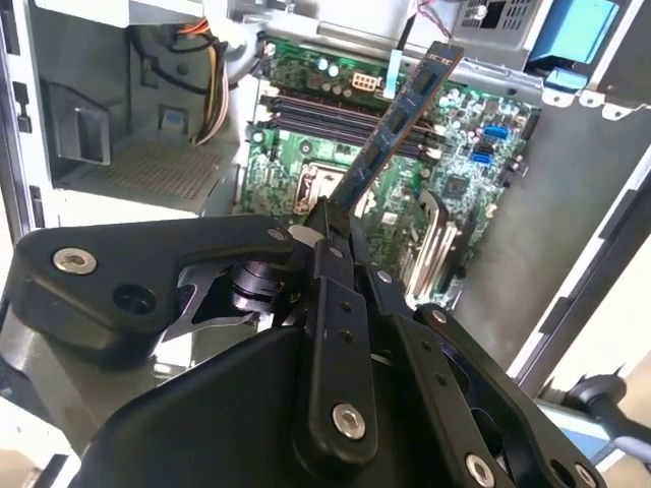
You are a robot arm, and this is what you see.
- What's the depth of pixel <85, 169> in this frame? Measure in inches.
= 10.0
- How far into the scene is the stick at <402, 112>, counting from the camera? Measure in inches.
= 6.0
- Is pixel <153, 86> further away from the camera than pixel <619, 438>?
= No
- Compare pixel <417, 229> with pixel <36, 326>: which one is closer to the camera?
= pixel <36, 326>
- What's the additional depth of pixel <314, 159> compared with pixel <633, 103>? Measure in inches.
= 6.2
